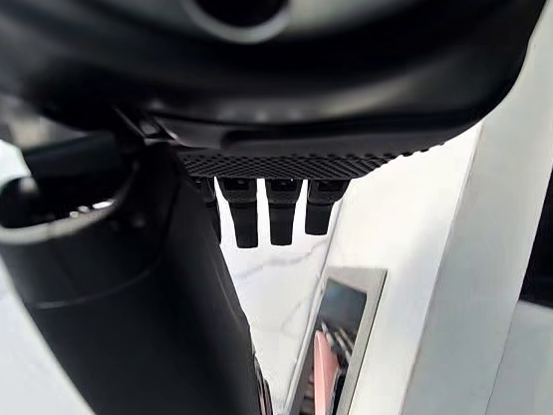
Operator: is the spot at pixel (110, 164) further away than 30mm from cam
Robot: yes
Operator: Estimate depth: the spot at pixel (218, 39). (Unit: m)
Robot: 0.05m
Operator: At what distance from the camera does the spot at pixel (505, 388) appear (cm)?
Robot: 13cm
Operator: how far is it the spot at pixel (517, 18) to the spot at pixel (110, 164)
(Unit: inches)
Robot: 3in
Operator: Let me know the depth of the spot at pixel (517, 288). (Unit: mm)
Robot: 120mm
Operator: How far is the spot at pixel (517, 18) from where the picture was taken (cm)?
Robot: 5cm
